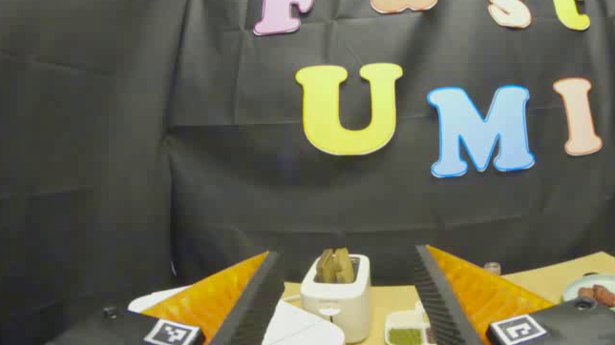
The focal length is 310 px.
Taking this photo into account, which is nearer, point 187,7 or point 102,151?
point 102,151

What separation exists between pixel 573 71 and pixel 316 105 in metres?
0.988

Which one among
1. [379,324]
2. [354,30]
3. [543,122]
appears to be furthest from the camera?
[354,30]

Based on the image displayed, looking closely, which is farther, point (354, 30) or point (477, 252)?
point (354, 30)

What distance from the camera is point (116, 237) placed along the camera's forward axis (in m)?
0.910

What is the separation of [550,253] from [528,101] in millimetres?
637

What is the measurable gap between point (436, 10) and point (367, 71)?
0.385m

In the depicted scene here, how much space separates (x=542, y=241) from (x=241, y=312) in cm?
112.4

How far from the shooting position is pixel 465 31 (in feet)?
2.809

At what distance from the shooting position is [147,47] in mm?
1023

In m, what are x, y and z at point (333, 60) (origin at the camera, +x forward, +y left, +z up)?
(1.001, -0.087, 0.446)

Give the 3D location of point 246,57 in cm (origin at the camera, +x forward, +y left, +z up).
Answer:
(110.4, 25.1, 50.1)

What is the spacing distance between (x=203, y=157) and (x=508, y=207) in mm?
1112

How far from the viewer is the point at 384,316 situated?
0.691 meters

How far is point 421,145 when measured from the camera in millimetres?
922

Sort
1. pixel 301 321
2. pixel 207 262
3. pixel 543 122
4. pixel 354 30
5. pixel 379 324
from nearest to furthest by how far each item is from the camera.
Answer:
pixel 301 321, pixel 379 324, pixel 543 122, pixel 354 30, pixel 207 262

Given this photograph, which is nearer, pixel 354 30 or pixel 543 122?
pixel 543 122

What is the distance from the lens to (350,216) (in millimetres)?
995

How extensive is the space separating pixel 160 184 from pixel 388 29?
1.105 m

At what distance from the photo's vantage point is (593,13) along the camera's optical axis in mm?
676

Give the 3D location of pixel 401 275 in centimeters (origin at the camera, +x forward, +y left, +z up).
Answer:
(96.4, -30.5, -41.7)

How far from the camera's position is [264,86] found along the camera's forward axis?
1077mm

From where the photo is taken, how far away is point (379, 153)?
0.962 m
